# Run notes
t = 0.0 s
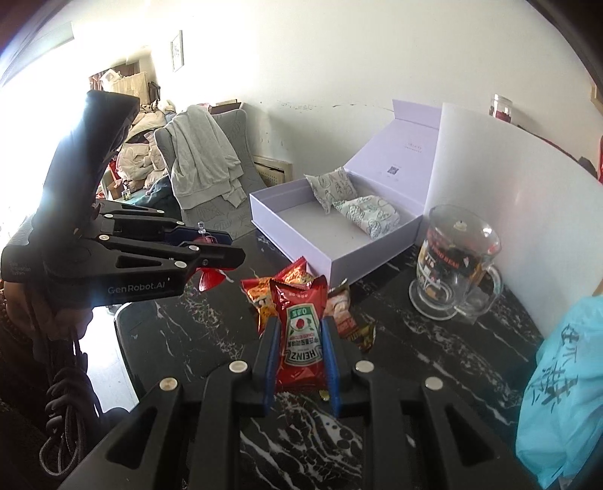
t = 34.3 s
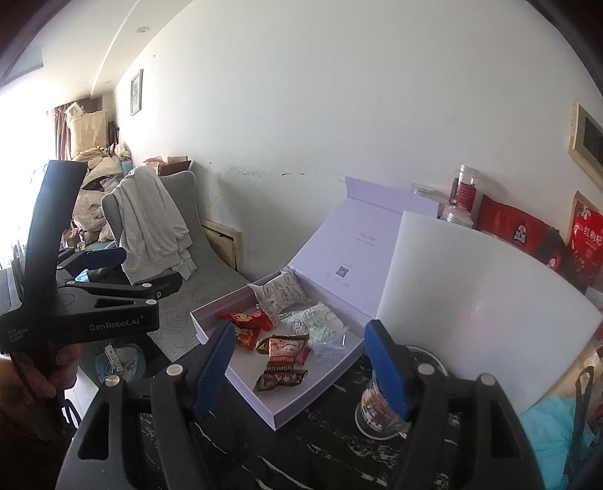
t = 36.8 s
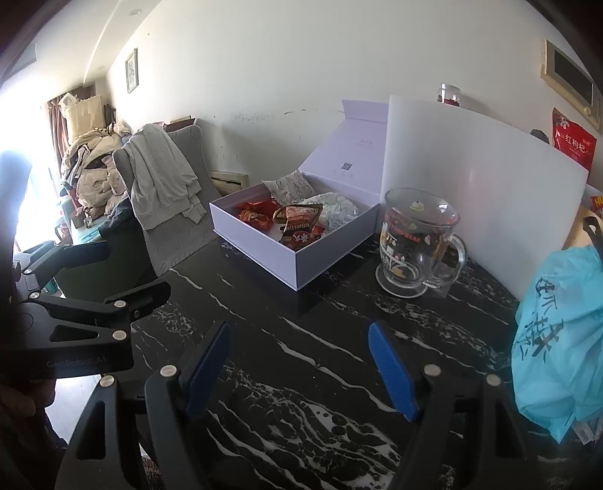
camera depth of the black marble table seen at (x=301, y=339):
24.0 centimeters.
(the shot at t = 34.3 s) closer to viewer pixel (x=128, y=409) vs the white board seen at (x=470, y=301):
Pixel (x=128, y=409).
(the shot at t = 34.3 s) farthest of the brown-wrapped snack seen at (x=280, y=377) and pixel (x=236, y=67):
Pixel (x=236, y=67).
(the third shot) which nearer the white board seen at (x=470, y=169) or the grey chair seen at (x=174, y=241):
The white board.
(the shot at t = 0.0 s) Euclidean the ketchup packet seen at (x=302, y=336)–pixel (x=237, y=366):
4.6 centimeters.
